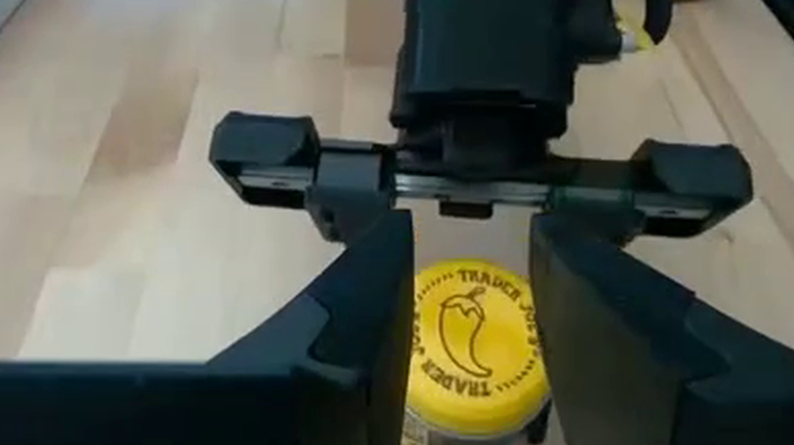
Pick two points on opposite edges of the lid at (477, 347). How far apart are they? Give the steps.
Physical size ≈ 4.9 cm
Edges: (477, 261), (477, 435)
Size in the image = 435 − 261 = 174 px
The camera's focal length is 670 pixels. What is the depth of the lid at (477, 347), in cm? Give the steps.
Distance from the camera = focal length × physical size / size in the image = 670 × 4.9 / 174 = 18.9 cm
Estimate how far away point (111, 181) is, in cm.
36.6
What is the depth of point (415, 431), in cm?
18.1
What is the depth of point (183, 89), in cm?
42.4
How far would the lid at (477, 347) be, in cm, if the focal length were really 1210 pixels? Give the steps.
Distance from the camera = focal length × physical size / size in the image = 1210 × 4.9 / 174 = 34.1 cm
